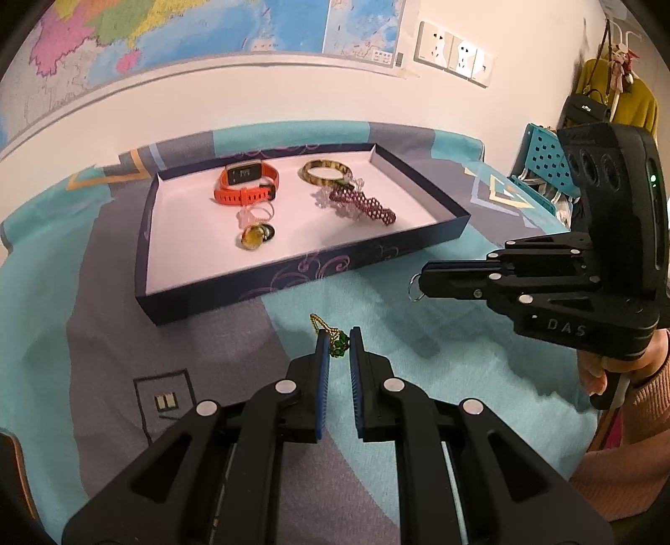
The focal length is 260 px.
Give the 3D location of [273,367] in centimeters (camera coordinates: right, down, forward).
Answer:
(-3.8, 5.8, 14.2)

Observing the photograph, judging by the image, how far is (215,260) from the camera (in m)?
0.19

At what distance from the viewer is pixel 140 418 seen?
0.321ft

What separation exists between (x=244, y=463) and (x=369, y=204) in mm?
243

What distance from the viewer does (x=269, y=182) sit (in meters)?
0.28

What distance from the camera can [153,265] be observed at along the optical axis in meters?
0.17

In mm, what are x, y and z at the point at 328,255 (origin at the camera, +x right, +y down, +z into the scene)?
(-6, -10, 176)

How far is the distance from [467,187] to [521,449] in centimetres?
40.2

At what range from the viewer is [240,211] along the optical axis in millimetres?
223

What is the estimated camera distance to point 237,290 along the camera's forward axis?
0.519 ft

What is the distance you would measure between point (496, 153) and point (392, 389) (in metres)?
0.83

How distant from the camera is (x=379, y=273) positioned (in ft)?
0.68

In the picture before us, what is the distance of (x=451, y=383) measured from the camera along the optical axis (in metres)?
0.15

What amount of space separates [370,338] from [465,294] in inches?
2.62

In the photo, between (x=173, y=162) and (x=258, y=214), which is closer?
(x=258, y=214)

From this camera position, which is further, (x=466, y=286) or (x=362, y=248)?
(x=362, y=248)

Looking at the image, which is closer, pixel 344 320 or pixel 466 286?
pixel 466 286

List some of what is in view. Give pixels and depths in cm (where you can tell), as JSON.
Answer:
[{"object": "dark blue tray", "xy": [293, 275], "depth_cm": 17.4}, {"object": "purple beaded bracelet", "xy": [367, 206]}, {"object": "bangle", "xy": [327, 171]}, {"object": "blue crate", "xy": [540, 164], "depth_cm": 62.1}, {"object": "green bead pendant", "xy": [338, 349], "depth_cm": 12.8}, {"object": "thin silver ring", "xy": [415, 287]}]
